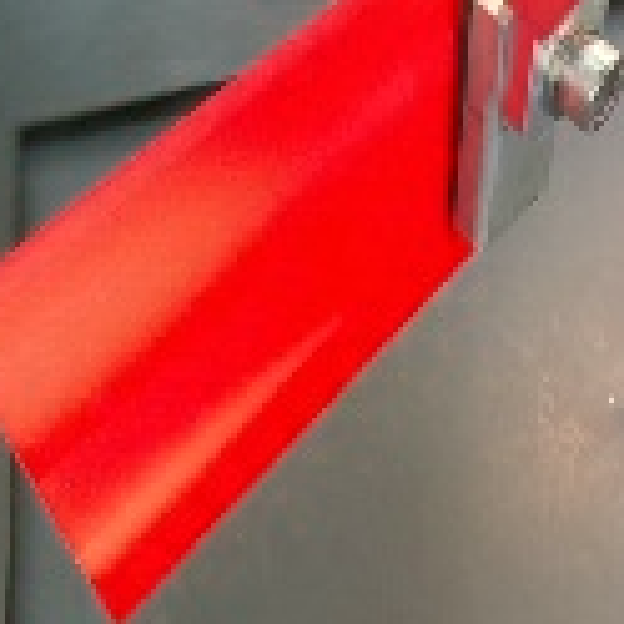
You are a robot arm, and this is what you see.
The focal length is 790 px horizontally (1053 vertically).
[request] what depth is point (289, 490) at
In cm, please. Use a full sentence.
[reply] The estimated depth of point (289, 490) from the camera is 23.4 cm.
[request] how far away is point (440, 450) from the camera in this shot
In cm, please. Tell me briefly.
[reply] Point (440, 450) sits 23.7 cm from the camera.
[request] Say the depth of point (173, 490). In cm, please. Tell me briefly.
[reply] The photo places point (173, 490) at a depth of 12.7 cm.
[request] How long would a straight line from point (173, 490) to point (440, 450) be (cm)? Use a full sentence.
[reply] A straight line from point (173, 490) to point (440, 450) would be 12.6 cm long.
